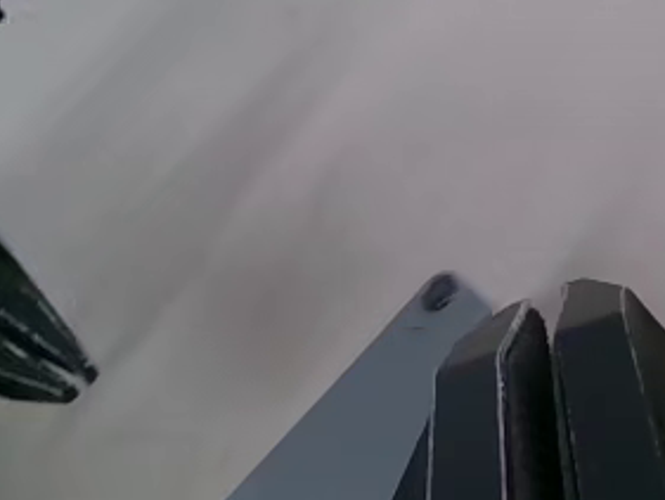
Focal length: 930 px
The depth at the surface at (221,311) is 283 millimeters.
Along the camera's viewing axis, the surface at (550,458) is 72 millimeters out.
A straight line from the surface at (221,311) to the surface at (327,107) would be 75 millimeters long.
The surface at (3,446) is at a depth of 312 millimeters.
The camera sees the surface at (360,124) at a depth of 282 millimeters.
Of the surface at (349,264) and the surface at (327,107), the camera is closer to the surface at (349,264).
